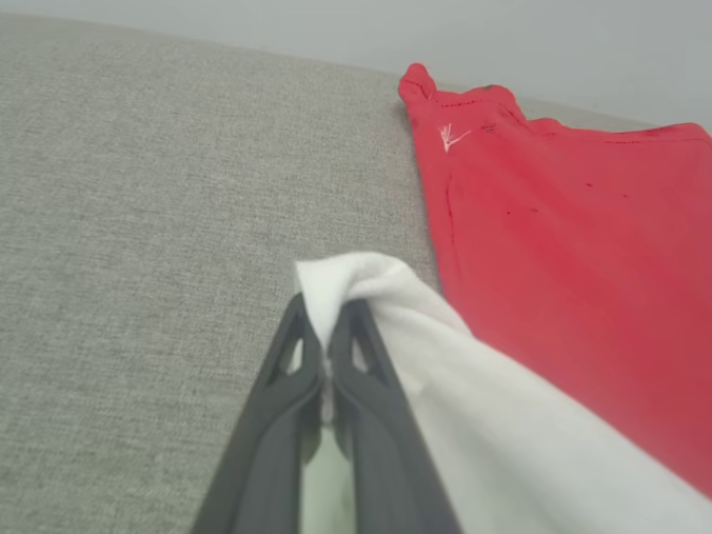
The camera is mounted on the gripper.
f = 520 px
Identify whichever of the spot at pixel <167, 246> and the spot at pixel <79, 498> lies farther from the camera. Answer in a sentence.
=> The spot at pixel <167, 246> is the more distant one.
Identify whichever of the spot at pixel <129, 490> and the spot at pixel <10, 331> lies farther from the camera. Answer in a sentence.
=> The spot at pixel <10, 331> is the more distant one.
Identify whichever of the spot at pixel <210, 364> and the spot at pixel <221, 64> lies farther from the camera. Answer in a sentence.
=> The spot at pixel <221, 64> is the more distant one.
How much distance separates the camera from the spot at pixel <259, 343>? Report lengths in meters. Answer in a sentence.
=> I'd estimate 0.166 meters.
